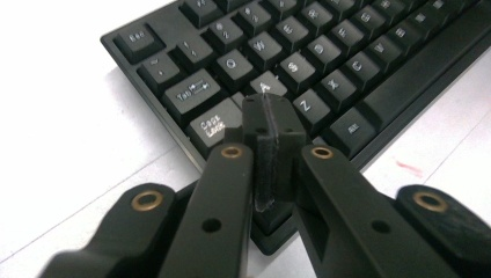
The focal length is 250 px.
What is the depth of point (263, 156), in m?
0.076
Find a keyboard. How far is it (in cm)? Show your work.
Pixel: (360, 58)
Edges: (132, 84), (448, 84)
Size in pixels = 448 − 132 = 316 px
Physical size ≈ 16.1 cm
Depth = focal length × physical size / size in pixels = 250 × 16.1 / 316 = 12.7 cm
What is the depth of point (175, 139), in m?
0.106
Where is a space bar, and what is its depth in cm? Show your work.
Pixel: (390, 97)
Edges: (420, 52), (440, 74)
Size in pixels = √((440 − 420)² + (74 − 52)²) = 30 px
Physical size ≈ 1.6 cm
Depth = focal length × physical size / size in pixels = 250 × 1.6 / 30 = 13.3 cm
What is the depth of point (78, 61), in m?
0.135
